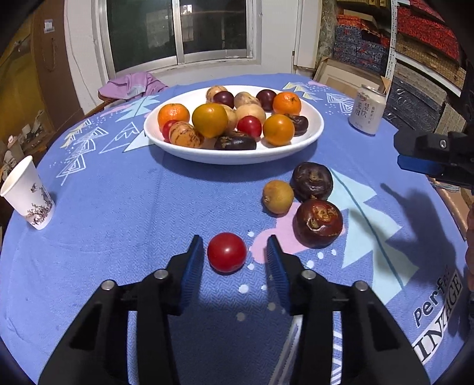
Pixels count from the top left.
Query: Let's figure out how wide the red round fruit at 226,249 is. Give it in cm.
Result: 2.5 cm.
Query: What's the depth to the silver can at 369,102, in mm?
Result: 226 mm.
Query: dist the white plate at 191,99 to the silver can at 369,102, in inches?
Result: 13.0 in.
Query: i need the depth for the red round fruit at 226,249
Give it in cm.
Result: 10.8 cm.
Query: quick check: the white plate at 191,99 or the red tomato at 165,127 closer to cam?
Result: The red tomato.
